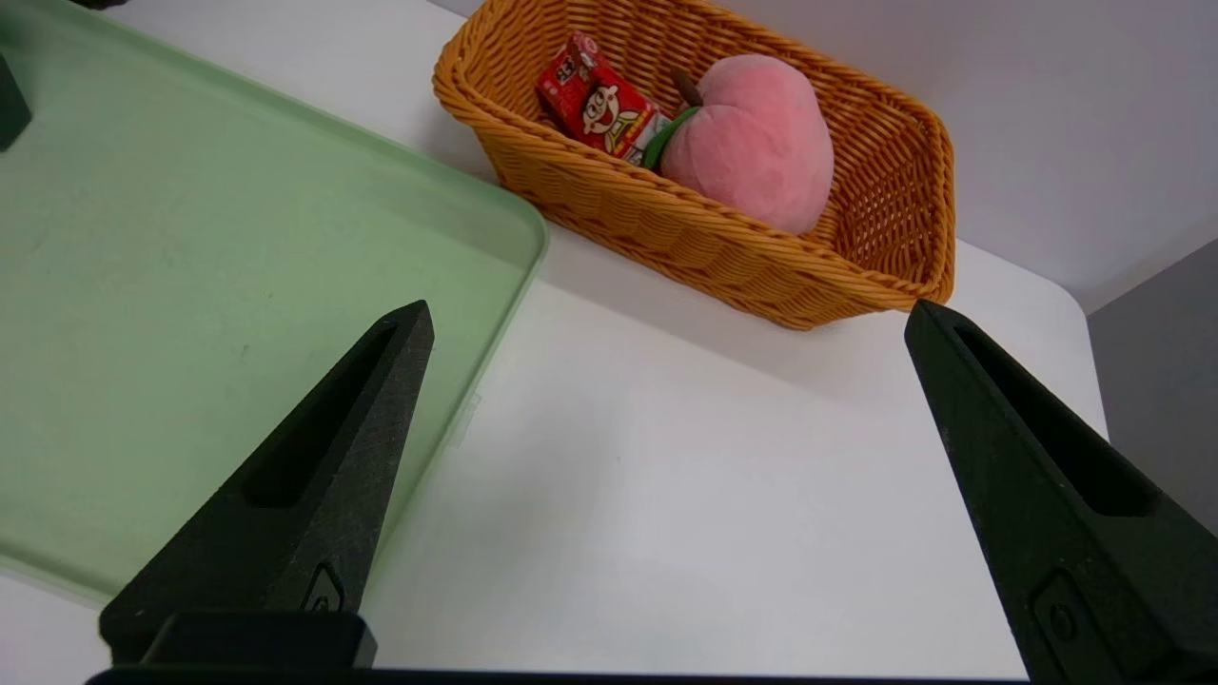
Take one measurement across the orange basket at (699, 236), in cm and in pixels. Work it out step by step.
True span ≈ 29.0 cm
Opposite edges: (458, 34), (953, 260)
Span in the image = √((953 - 458)² + (260 - 34)²) = 544 px
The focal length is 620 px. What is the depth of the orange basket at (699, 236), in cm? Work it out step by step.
Depth = focal length × true span / span in the image = 620 × 29.0 / 544 = 33.1 cm
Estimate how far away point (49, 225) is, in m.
0.299
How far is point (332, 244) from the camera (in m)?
0.335
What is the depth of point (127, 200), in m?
0.317
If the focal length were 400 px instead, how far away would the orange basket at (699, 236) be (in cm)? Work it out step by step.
Depth = focal length × true span / span in the image = 400 × 29.0 / 544 = 21.3 cm
